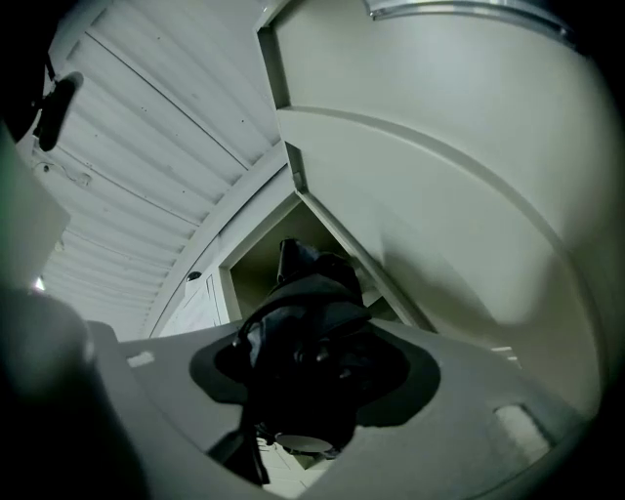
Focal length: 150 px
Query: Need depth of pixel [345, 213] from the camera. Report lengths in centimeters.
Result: Approximately 17cm.
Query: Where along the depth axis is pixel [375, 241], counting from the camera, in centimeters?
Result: Approximately 14cm.
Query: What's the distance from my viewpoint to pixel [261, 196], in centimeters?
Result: Approximately 108cm.
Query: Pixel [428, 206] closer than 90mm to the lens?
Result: Yes.
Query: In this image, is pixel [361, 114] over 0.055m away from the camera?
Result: Yes.
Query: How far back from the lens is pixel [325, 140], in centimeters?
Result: Approximately 11cm.
